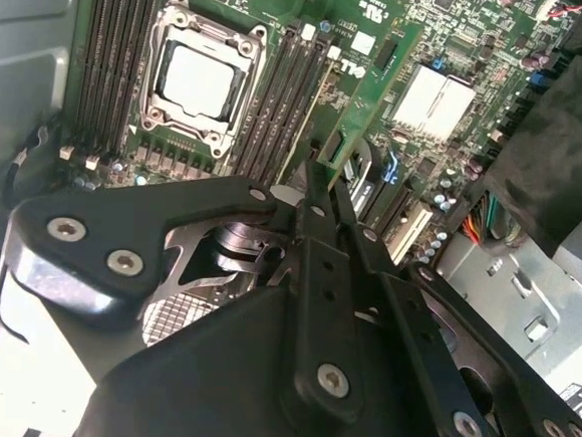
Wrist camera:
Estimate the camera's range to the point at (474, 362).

10 cm

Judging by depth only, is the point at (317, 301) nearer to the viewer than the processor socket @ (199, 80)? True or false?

true

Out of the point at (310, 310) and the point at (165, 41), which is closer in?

the point at (310, 310)

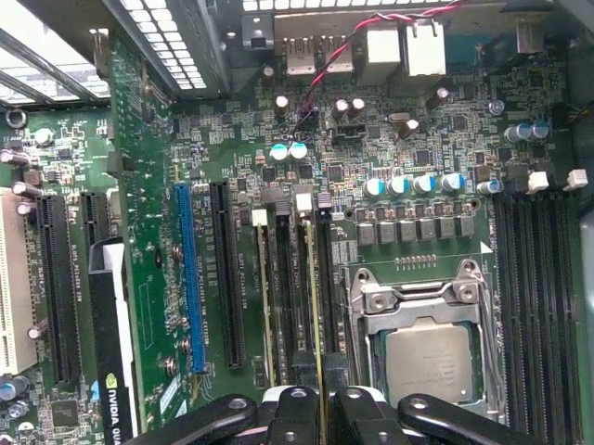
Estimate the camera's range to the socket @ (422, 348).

18 cm

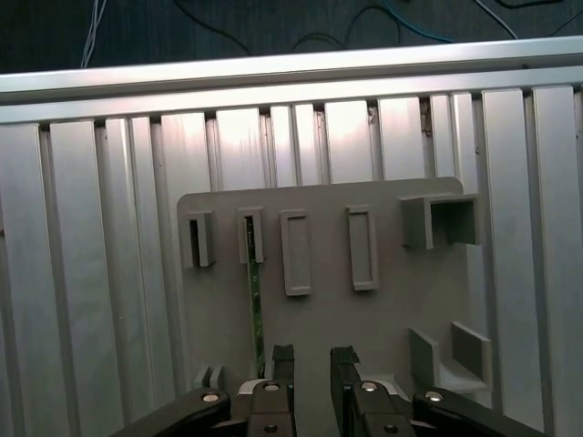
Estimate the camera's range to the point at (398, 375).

26 cm

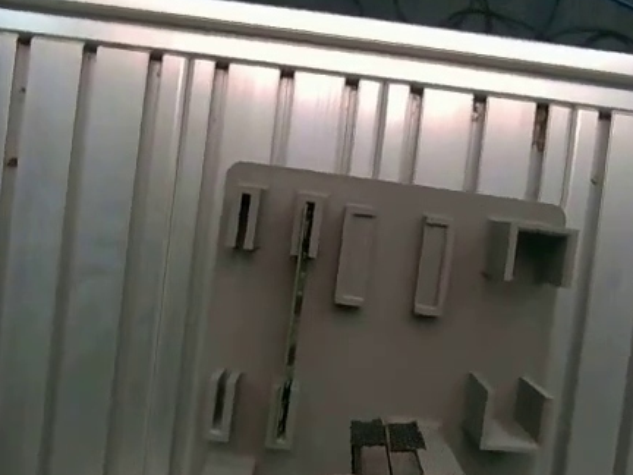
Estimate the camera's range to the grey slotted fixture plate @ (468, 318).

35 cm

